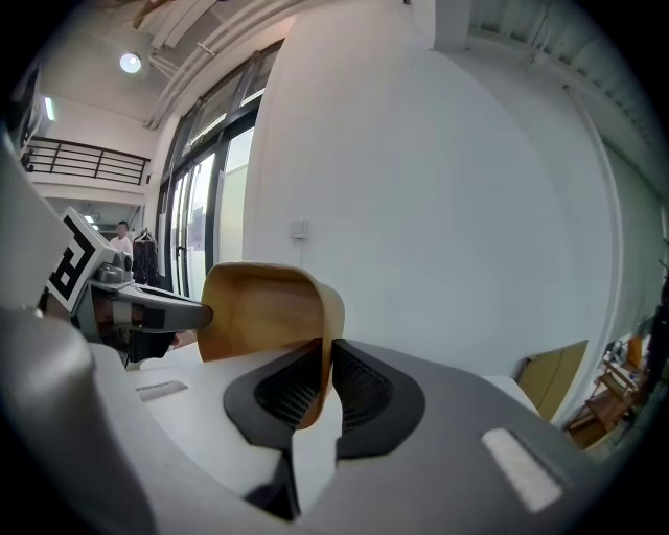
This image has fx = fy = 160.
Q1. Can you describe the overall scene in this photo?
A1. A wide-angle view shows black-tipped gripper jaws by a tan, open container, with another gripper device bearing a black-and-white marker on the left. Behind them are a large white wall and tall dark-framed glass doors. A person stands in the background on the left, near some hanging clothes.

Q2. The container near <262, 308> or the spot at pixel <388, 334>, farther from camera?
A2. spot at pixel <388, 334>

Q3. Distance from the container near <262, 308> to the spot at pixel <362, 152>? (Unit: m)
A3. 0.683

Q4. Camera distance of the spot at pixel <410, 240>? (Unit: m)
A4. 0.535

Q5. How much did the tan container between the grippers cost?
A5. The photo doesn't show what it cost, so I can't tell.

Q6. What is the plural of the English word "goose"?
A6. Geese

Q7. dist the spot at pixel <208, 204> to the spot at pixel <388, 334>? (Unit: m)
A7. 1.940

